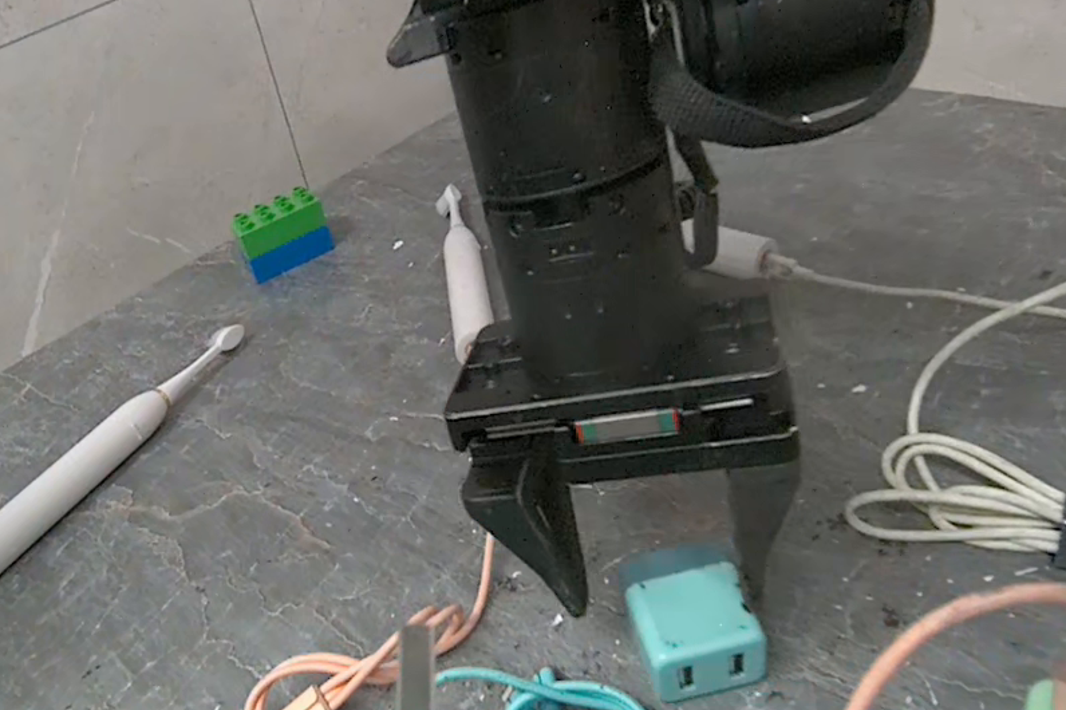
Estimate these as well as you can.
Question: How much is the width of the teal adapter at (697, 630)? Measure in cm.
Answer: 4.0 cm

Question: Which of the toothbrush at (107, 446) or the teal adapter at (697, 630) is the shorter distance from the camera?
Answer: the teal adapter

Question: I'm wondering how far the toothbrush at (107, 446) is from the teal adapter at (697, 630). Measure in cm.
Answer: 34.3 cm

